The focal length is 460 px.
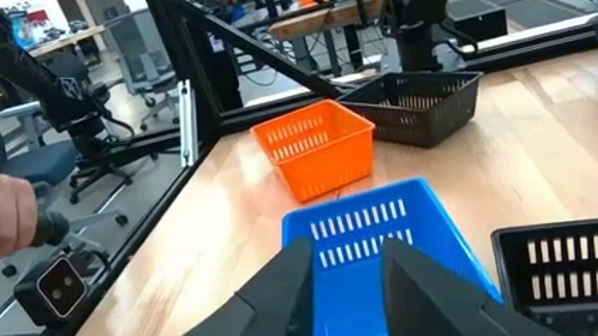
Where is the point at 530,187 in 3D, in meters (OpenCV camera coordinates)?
(0.200, 0.017, 0.391)

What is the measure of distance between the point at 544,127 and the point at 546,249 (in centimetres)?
25.5

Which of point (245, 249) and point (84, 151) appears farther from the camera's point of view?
point (84, 151)

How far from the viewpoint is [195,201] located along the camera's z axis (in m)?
0.597

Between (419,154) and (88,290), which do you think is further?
(419,154)

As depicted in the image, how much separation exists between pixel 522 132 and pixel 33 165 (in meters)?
2.786

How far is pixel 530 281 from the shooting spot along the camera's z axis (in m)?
0.273

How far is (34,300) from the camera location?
399 millimetres

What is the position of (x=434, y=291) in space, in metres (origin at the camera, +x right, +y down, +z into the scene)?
(0.023, 0.021, 0.075)

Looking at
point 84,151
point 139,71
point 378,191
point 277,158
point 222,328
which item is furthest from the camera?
point 139,71

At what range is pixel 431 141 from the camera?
51.7cm

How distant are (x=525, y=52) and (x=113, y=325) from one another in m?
0.649

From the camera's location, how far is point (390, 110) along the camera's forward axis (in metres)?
0.540

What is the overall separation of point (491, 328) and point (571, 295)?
10.03 inches

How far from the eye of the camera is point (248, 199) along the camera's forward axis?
21.67 inches

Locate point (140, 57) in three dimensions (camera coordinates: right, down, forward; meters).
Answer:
(-1.592, -1.114, 4.667)

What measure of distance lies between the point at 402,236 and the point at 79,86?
73.0cm

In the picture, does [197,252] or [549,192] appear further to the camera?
[197,252]

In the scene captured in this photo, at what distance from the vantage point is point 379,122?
566mm

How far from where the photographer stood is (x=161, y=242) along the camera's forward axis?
517mm

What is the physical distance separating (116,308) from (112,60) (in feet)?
15.290

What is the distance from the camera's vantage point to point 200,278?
0.424 m

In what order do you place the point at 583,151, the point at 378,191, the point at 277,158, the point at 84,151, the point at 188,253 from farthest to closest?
the point at 84,151 → the point at 277,158 → the point at 188,253 → the point at 583,151 → the point at 378,191
